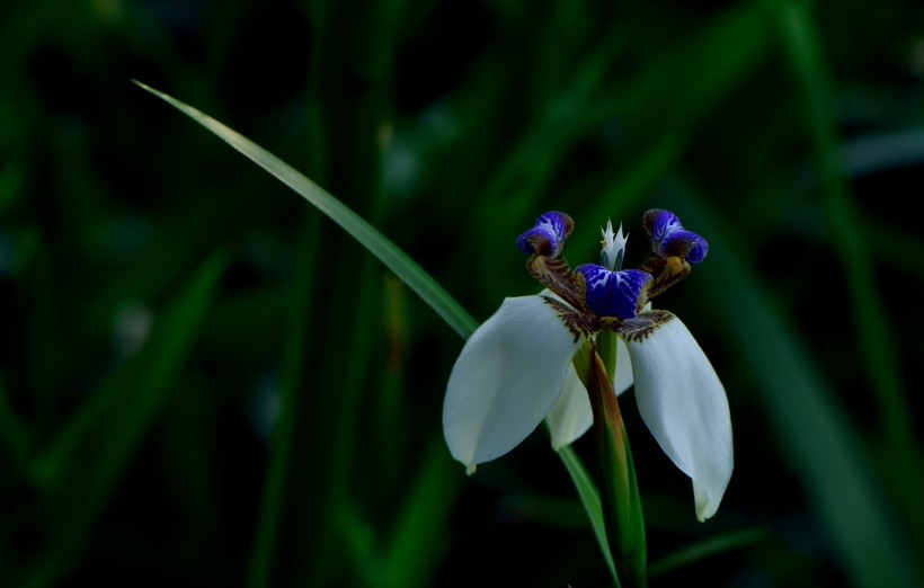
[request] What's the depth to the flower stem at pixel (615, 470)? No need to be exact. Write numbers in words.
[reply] sixteen inches
